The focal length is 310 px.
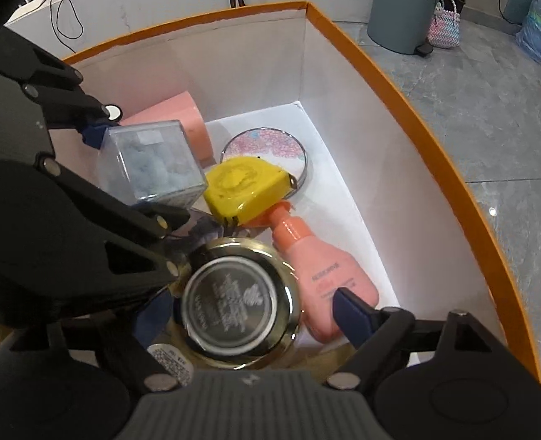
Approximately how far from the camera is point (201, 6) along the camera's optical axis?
0.988m

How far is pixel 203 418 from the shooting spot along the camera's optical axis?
0.047 metres

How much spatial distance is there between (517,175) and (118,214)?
3.635 ft

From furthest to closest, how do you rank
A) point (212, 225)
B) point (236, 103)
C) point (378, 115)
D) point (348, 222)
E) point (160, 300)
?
point (236, 103), point (348, 222), point (212, 225), point (378, 115), point (160, 300)

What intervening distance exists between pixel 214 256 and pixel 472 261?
11.9 centimetres

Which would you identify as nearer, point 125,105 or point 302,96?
point 125,105

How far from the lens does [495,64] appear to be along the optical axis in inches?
42.23

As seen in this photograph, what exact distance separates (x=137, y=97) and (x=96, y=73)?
44 mm

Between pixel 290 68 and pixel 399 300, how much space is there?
0.210 m

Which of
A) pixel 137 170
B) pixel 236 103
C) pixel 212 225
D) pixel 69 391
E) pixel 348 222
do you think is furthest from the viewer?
pixel 236 103

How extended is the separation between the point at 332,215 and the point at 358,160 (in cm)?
4.8

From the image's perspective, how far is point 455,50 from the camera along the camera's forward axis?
1084mm

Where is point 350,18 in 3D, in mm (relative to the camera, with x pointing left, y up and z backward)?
(-348, 848, -1092)

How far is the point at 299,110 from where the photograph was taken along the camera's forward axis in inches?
11.43

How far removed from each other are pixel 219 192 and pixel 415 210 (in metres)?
0.124

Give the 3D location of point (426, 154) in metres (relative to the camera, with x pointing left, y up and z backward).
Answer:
(-0.078, 0.032, -0.140)

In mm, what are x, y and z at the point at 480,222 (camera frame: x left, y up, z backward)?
(-92, -1, -114)

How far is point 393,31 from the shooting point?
0.964 meters

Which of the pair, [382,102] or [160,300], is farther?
[382,102]

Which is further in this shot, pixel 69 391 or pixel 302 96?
pixel 302 96

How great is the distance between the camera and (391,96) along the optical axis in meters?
0.151

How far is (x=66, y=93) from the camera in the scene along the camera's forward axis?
13.0cm

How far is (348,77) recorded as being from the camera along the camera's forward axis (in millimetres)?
187
